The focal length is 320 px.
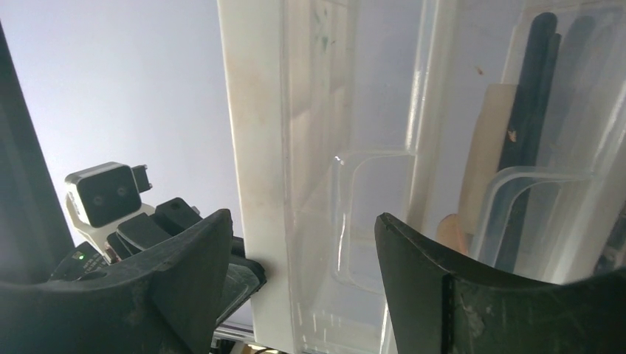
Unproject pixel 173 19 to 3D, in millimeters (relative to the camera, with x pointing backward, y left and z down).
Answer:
(-562, 241, -287)

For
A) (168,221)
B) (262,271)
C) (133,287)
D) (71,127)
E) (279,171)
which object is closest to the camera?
(133,287)

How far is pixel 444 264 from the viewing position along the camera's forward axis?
84 mm

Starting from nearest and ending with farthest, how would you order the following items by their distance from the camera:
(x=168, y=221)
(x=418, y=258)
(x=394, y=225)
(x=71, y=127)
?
(x=418, y=258) < (x=394, y=225) < (x=168, y=221) < (x=71, y=127)

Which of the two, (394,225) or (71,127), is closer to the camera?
(394,225)

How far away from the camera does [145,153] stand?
26.53 inches

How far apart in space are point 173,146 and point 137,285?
0.641 m

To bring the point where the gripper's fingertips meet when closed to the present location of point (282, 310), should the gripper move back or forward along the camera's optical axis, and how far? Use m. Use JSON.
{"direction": "forward", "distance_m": 0.047}

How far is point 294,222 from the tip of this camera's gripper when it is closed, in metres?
0.030

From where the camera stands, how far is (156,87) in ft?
2.022

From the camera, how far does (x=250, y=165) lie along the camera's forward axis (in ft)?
0.527

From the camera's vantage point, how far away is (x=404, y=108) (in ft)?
1.694

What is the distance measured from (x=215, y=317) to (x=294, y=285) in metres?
0.072

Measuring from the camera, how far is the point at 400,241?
0.111m

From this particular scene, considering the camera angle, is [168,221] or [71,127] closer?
[168,221]

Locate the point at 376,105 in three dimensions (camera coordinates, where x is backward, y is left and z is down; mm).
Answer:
(-529, -111, -125)

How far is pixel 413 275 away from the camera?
9.8 centimetres

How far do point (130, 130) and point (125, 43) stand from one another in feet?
0.557

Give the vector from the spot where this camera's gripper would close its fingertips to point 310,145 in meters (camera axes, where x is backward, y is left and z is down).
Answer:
(-0.045, -0.004, -0.039)

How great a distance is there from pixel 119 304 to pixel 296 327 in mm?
160

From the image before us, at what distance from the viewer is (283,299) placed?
192 millimetres

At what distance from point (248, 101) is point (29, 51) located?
0.776 meters

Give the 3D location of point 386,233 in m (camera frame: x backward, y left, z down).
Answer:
(-0.130, -0.032, 0.021)

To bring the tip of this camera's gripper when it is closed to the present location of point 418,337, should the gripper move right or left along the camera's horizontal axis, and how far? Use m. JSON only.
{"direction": "right", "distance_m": 0.035}

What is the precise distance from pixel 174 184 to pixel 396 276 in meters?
0.656

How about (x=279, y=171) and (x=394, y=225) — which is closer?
(x=394, y=225)

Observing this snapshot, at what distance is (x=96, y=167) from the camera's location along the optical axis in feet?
0.829
